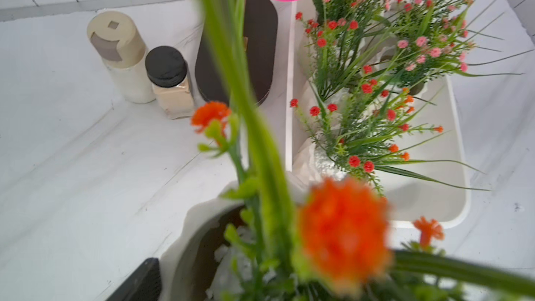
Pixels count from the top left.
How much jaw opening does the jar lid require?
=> 42 mm
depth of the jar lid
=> 273 mm
